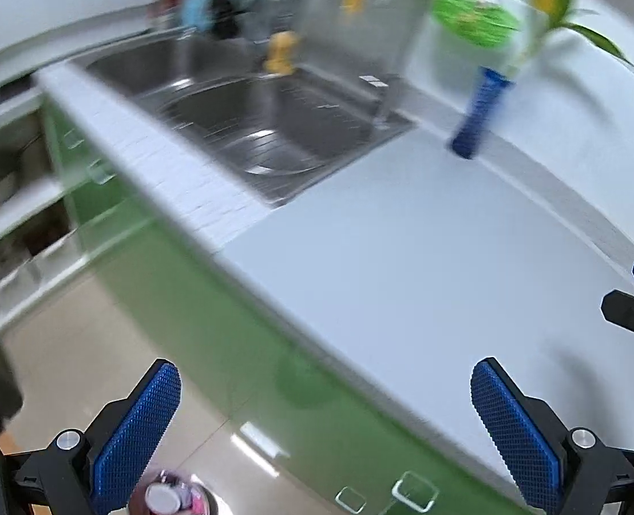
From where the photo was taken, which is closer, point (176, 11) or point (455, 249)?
point (455, 249)

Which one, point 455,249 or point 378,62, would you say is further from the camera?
point 378,62

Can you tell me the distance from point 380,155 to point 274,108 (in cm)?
30.4

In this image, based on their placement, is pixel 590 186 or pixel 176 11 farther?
pixel 176 11

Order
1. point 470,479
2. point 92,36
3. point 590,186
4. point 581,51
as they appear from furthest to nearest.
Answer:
point 92,36, point 590,186, point 581,51, point 470,479

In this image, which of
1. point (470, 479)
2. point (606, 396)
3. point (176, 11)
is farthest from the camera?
point (176, 11)

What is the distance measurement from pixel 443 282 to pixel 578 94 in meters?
0.462

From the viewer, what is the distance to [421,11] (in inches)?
18.11

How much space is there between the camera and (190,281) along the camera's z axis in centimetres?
44.7

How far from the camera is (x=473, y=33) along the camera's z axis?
1.483 feet

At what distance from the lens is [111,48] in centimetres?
69.9

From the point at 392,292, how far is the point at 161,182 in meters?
0.301

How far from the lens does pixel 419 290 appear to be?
369 mm

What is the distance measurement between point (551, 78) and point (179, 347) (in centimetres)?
97.9

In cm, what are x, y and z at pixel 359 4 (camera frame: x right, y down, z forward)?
(6.6, -41.8, 46.9)

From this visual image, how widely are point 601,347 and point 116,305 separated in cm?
138.4

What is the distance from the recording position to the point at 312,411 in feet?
1.451

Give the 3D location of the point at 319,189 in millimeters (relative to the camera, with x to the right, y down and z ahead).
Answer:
(3, -87, 443)

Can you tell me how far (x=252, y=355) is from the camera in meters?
0.456

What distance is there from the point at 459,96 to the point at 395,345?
542mm

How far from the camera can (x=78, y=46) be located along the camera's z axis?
2.084 ft

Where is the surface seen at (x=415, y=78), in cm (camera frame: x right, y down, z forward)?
(20.3, -37.4, 64.6)

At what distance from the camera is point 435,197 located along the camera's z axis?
494 millimetres
